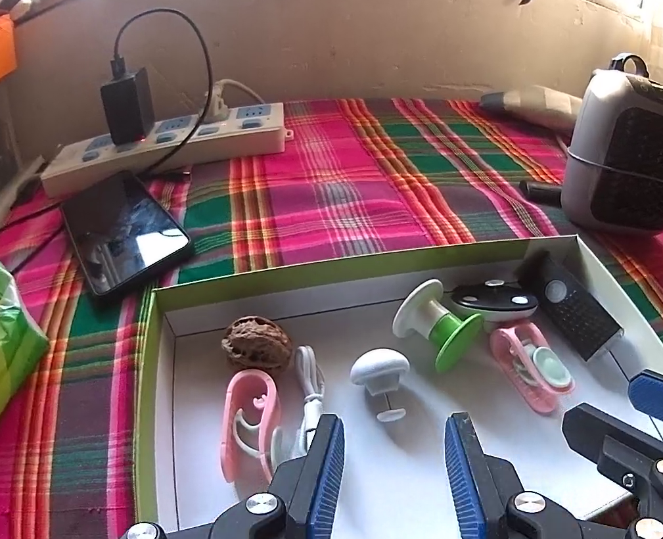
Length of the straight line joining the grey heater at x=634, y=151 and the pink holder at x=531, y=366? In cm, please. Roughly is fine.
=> approx. 19 centimeters
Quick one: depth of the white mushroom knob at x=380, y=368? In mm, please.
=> approx. 163 millimeters
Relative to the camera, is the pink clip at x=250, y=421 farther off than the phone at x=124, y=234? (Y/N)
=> N
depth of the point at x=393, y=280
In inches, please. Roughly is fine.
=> approx. 8 inches
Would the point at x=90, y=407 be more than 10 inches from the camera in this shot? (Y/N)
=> N
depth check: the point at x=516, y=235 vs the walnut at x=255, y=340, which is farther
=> the point at x=516, y=235
